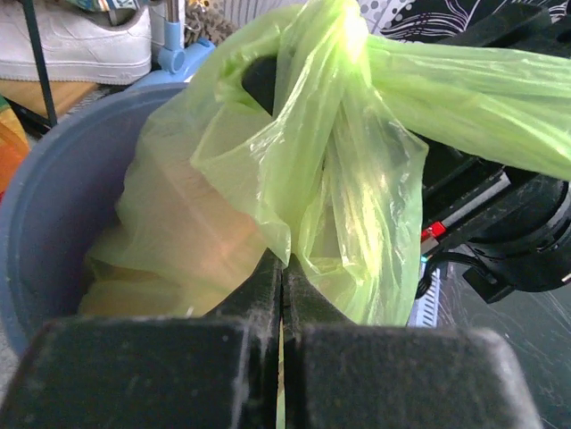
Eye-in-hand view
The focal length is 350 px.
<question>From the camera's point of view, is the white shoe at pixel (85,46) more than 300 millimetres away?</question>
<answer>Yes</answer>
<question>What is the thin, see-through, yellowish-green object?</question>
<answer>A plastic bag</answer>
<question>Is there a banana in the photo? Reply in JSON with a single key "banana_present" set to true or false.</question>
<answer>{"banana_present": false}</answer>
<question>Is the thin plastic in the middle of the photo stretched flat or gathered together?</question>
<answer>It is gathered together into a bunch near the top.</answer>
